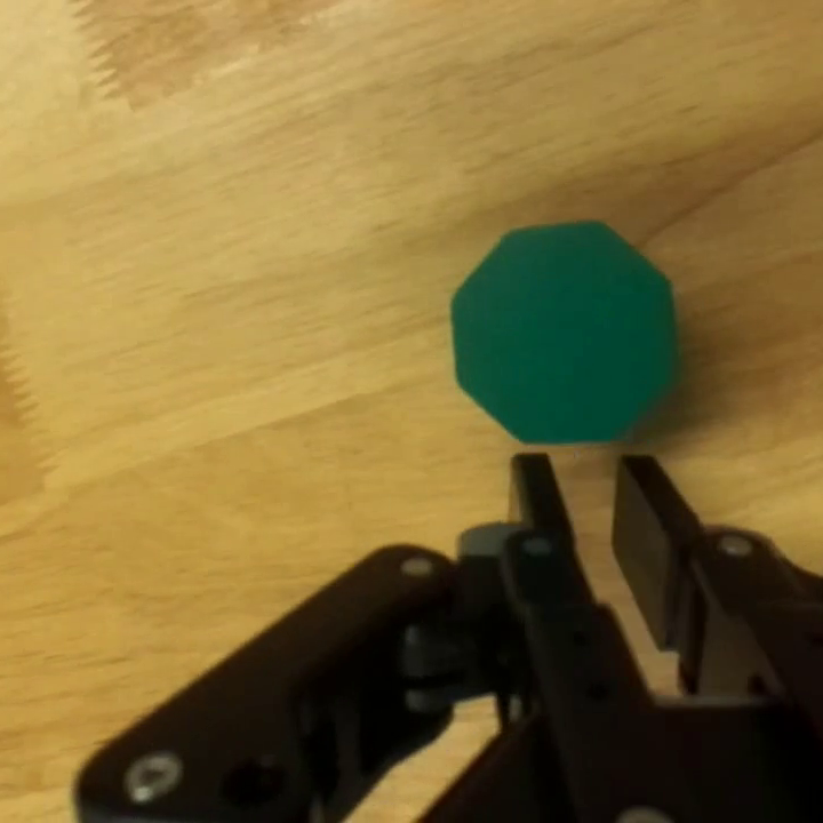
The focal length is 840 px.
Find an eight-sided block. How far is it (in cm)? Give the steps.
Location: (565, 335)
Edges: (453, 341), (676, 326)
Span in pixels = √((676 - 453)² + (341 - 326)²) = 224 px
True span ≈ 3.8 cm
Distance = focal length · true span / span in pixels = 840 · 3.8 / 224 = 14.2 cm
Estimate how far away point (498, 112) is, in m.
0.175
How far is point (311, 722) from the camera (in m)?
0.095
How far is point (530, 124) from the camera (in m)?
0.174
